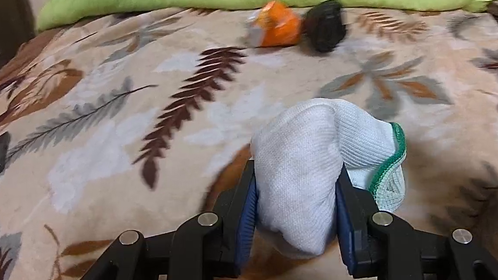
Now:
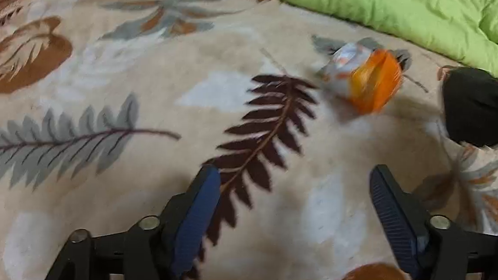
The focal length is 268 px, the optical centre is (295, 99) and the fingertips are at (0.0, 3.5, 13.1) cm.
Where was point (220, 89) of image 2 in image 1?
[179, 61]
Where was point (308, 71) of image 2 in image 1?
[240, 40]
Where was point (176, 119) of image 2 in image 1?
[155, 78]
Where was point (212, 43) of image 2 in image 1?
[171, 38]
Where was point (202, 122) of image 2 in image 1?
[170, 77]
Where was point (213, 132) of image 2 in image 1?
[177, 81]
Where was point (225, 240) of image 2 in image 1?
[185, 127]
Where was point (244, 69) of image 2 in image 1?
[194, 49]
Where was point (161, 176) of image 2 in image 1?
[149, 104]
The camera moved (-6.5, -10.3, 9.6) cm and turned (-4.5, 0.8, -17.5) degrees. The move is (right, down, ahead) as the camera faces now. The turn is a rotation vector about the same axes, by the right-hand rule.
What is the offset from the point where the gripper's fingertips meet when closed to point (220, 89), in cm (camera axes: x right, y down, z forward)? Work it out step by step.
Match in image 1: (179, 61)
Lens distortion: too large to triangulate
Depth ≈ 19.9 cm
Right of the camera ≈ -5.8 cm
Down from the camera ≈ -0.7 cm
Offset = (right, down, depth) − fingertips = (-5.8, -0.7, 19.9) − (0.0, 3.5, 13.1) = (-5.8, -4.2, 6.8) cm
Between the fingers? no
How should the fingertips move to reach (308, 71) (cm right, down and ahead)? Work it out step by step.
Match in image 1: (240, 40)
Lens distortion: small
Without the rotation = (240, 40) rotated by (4.5, -0.8, 17.5) degrees = (259, 3)
Disparity in y = 3 − 71 = -68 px
Pixels from centre = 3 − 99 = -96 px
Depth = (focal length × move down − pixels from centre × move ahead) ÷ disparity = (268 × (-10.3) − (-96) × 9.6) ÷ (-68) = (-2760.4 − (-921.6)) ÷ (-68) = -1838.8 ÷ (-68) = 27.0 cm
Right of the camera = (x − centre x) × depth ÷ focal length = (308 − 295) × 27.0 ÷ 268 = 1.3 cm
Down from the camera = (y − centre y) × depth ÷ focal length = (71 − 99) × 27.0 ÷ 268 = -2.8 cm
Offset = (right, down, depth) − fingertips = (1.3, -2.8, 27.0) − (0.0, 3.5, 13.1) = (1.3, -6.3, 13.9) cm
Between the fingers? no
